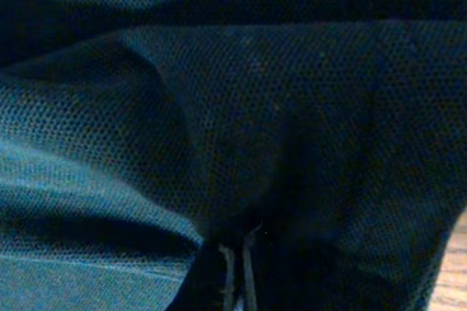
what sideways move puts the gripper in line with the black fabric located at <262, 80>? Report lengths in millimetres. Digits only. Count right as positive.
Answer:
+5
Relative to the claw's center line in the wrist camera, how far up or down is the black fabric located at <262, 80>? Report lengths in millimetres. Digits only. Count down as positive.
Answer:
-44
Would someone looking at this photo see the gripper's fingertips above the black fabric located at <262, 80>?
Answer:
no
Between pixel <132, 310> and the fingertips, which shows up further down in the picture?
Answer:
pixel <132, 310>
